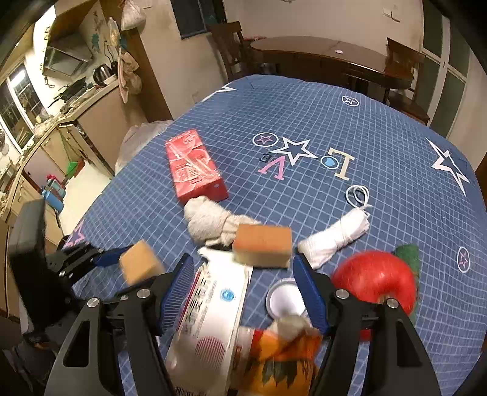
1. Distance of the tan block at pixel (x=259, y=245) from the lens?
Around 15.6cm.
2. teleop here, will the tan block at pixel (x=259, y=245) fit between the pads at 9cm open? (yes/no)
Yes.
